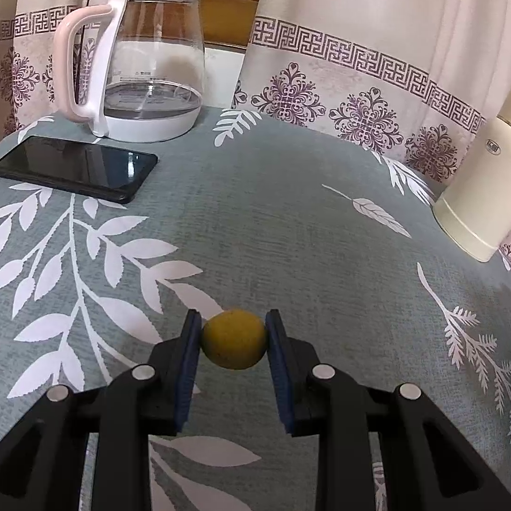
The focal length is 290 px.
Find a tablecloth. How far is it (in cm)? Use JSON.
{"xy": [258, 231], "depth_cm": 22.7}
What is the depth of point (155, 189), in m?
0.240
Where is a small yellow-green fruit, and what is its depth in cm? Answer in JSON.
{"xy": [234, 338], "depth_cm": 10.9}
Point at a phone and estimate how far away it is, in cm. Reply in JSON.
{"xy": [75, 168], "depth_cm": 22.9}
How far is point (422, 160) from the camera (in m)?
0.497
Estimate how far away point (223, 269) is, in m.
0.192
